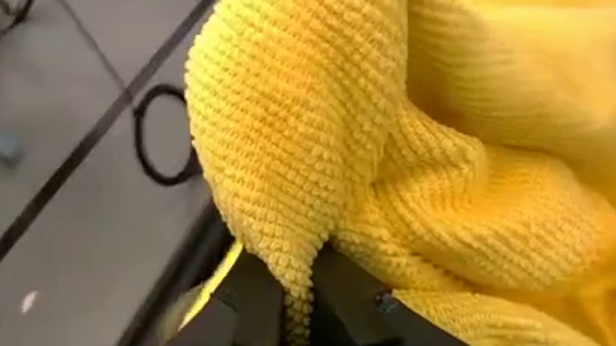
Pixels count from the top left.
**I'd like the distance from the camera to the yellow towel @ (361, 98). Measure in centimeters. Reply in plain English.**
8.8 cm or so.

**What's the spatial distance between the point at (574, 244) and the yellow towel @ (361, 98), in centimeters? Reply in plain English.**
Looks like 6.0 cm.

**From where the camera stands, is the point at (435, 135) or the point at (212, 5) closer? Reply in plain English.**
The point at (435, 135) is closer to the camera.

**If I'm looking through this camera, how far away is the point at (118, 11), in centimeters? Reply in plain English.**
The camera is 204.6 cm from the point at (118, 11).

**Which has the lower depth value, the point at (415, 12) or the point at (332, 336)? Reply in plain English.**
The point at (332, 336) is the nearer one.

